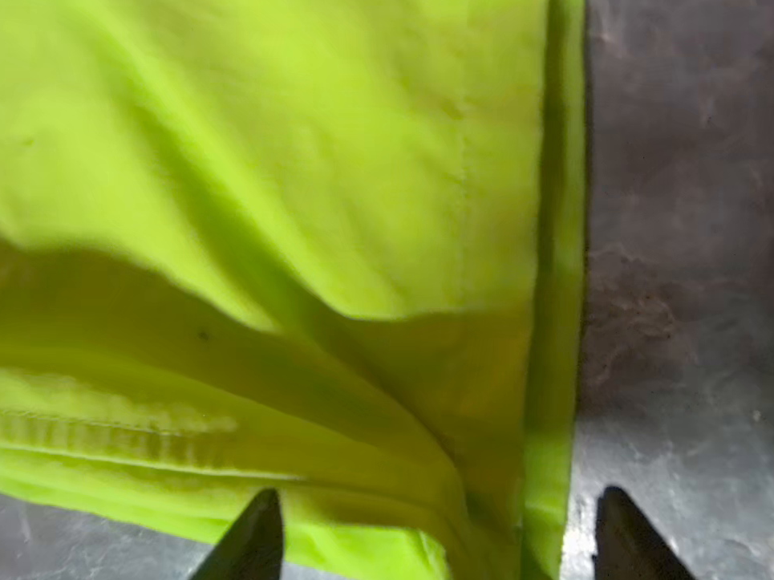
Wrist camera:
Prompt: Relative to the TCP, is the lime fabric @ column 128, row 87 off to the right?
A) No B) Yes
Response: A)

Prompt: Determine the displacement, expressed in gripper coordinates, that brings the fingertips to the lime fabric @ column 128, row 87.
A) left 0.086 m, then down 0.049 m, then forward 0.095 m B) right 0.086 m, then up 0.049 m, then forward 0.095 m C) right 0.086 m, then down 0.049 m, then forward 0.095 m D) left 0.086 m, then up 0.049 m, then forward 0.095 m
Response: D)

